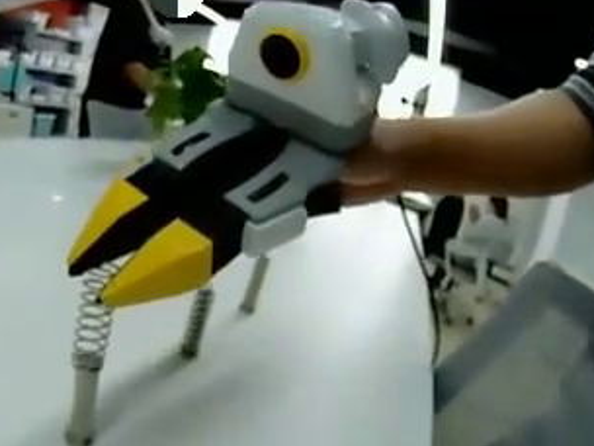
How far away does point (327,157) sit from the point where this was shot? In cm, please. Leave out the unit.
21.4
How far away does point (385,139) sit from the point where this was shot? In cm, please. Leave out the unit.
25.0
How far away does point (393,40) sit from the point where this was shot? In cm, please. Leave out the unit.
18.6
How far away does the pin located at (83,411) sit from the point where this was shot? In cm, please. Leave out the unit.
16.6
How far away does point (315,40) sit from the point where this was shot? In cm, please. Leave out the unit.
17.9
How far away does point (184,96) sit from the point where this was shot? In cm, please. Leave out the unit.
87.5
